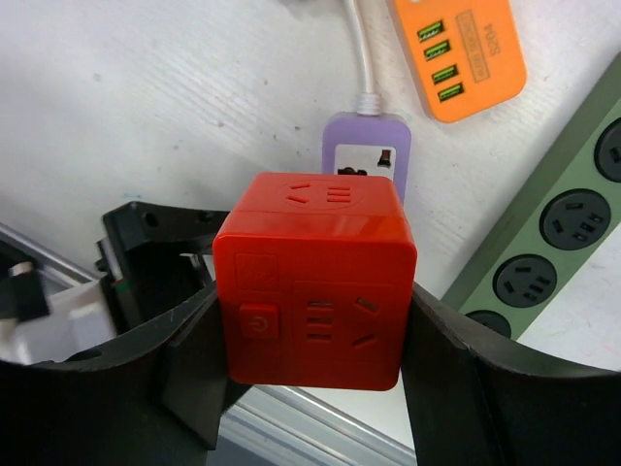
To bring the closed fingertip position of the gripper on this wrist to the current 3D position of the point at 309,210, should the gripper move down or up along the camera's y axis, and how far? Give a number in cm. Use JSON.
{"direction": "up", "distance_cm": 2.7}

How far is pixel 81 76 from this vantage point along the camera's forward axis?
0.243 m

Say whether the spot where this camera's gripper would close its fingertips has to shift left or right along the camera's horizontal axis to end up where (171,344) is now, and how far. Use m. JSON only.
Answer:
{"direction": "left", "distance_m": 0.030}

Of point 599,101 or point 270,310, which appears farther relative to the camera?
point 599,101

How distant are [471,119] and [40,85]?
0.276 m

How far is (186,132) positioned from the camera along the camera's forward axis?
249 millimetres

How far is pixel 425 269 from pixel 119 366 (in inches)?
9.12

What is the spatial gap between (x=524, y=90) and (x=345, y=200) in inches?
6.08

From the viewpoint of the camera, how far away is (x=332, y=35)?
0.709 feet

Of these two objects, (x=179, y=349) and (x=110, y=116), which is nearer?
(x=179, y=349)

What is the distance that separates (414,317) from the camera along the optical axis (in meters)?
0.117

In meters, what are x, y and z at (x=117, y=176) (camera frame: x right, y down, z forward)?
(-0.141, -0.044, 0.267)

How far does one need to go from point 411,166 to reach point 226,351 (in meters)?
0.167

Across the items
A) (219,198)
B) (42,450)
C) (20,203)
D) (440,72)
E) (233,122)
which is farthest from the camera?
(20,203)

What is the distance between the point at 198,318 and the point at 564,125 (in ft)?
0.754

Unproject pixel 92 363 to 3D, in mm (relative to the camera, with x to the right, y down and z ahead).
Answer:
(-38, 21, 64)

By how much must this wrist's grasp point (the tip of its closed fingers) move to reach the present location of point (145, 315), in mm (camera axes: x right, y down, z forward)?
(-73, 15, 14)

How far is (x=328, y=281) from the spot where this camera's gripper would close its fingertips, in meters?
0.039

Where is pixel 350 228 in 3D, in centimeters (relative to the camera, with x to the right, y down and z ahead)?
(0.9, -0.3, 11.2)

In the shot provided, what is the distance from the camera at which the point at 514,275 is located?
0.228 metres

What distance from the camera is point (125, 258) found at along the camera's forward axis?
0.164m

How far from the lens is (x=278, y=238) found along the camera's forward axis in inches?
4.19

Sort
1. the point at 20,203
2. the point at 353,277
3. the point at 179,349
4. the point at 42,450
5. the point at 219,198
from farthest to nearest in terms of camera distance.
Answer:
the point at 20,203
the point at 219,198
the point at 353,277
the point at 179,349
the point at 42,450

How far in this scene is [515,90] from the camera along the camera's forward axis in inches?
7.47

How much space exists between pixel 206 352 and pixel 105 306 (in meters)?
0.087

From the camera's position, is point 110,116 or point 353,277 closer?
point 353,277

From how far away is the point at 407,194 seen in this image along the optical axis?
9.73 inches
